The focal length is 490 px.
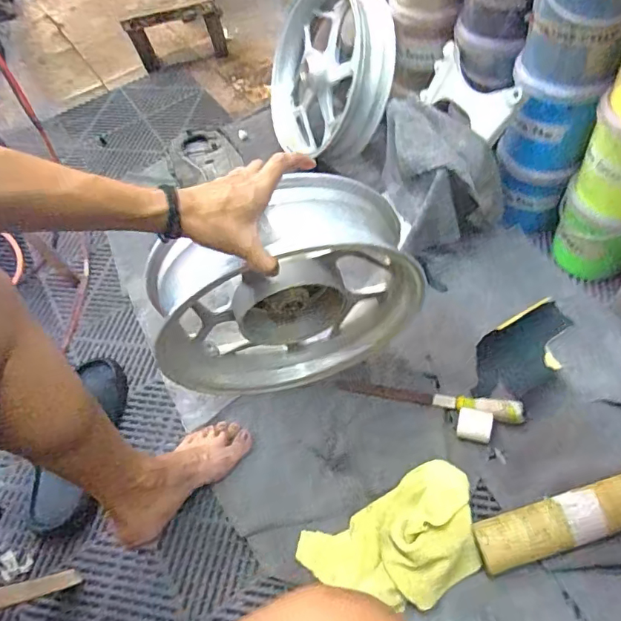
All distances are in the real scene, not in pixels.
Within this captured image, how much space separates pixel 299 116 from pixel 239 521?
2.985 ft

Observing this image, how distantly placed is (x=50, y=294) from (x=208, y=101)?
71.0 cm

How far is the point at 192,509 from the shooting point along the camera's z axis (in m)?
0.805

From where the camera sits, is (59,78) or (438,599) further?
(59,78)

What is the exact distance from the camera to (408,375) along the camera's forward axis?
0.844 meters

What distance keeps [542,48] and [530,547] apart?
72.0 centimetres

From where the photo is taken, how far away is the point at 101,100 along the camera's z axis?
1.501 metres

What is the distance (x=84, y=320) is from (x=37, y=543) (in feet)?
1.361

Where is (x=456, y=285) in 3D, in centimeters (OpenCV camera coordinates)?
(28.7, -5.0, 93.8)

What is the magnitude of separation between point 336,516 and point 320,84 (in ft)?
2.807

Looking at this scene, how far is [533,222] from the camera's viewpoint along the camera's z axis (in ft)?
3.121

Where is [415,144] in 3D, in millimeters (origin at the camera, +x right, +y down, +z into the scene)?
(197, -310, 887)

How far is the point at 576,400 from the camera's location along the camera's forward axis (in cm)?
78.0

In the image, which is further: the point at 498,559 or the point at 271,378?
the point at 271,378

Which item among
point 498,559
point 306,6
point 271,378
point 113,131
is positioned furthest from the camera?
point 113,131

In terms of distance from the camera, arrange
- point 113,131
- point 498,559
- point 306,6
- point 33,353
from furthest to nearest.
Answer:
point 113,131 > point 306,6 > point 498,559 > point 33,353

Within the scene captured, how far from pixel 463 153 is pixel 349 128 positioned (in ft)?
0.917

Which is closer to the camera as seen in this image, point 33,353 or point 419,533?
point 33,353

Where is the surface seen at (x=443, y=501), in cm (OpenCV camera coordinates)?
(18.8, 26.7, 68.8)

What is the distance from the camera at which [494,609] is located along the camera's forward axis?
2.135 feet

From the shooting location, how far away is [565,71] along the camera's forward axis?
27.72 inches

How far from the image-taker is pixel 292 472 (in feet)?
2.657

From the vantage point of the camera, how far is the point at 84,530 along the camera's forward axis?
0.818 metres
